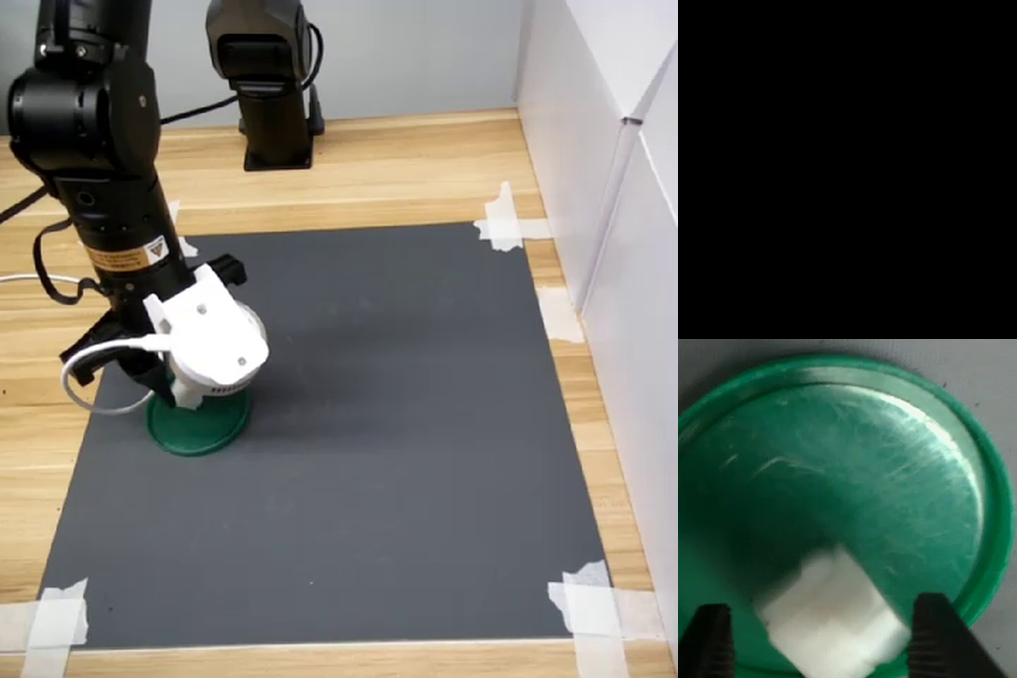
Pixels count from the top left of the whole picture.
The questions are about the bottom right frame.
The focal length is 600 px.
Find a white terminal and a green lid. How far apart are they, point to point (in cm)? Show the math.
White terminal: at (833, 624), depth ≈ 13.9 cm
Green lid: at (812, 460), depth ≈ 13.3 cm
Offset across the image ≈ 3.8 cm
Depth offset = 13.9 - 13.3 = 0.6 cm
Straight-line distance = sqrt(offset across the image^2 + depth offset^2) = sqrt(3.8^2 + 0.6^2) = 3.8 cm
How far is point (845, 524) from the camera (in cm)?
14.0
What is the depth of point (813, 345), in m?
0.125
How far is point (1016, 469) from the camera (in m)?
0.138
